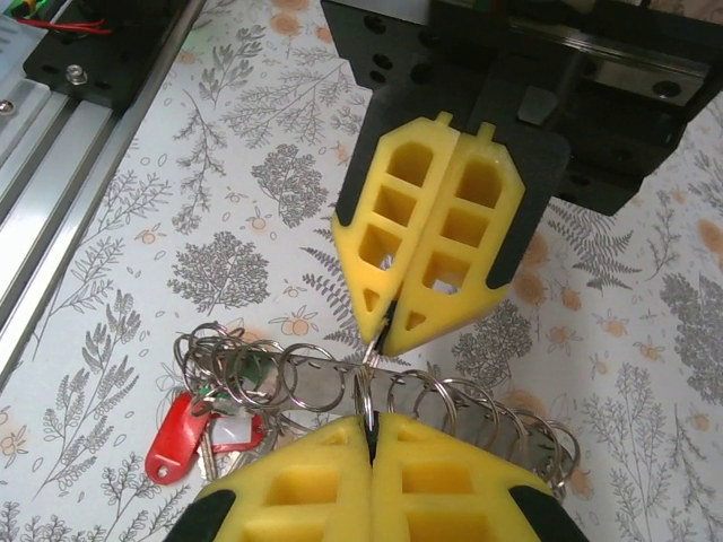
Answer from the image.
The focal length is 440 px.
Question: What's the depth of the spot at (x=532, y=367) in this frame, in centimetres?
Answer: 32.5 centimetres

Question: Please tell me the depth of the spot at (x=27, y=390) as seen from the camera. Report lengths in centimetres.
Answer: 23.0 centimetres

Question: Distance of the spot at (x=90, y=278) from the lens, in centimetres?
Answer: 26.4 centimetres

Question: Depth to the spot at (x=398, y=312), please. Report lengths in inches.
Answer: 4.7 inches

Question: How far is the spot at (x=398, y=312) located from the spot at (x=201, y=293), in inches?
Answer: 7.7 inches

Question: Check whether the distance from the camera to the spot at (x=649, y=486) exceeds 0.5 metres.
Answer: No

